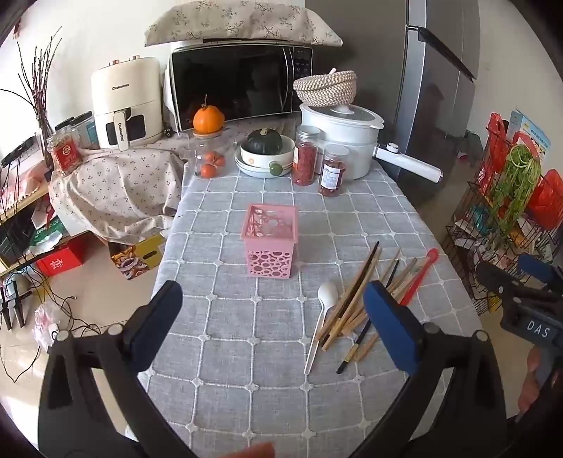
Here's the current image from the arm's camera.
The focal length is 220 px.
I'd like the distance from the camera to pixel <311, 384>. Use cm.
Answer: around 22.0 cm
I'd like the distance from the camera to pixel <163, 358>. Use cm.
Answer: around 23.5 cm
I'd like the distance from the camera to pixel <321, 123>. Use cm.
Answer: around 47.0 cm
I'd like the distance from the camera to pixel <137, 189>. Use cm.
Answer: around 57.3 cm
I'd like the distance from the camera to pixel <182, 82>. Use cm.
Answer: around 45.7 cm
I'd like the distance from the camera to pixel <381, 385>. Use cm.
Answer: around 20.3 cm
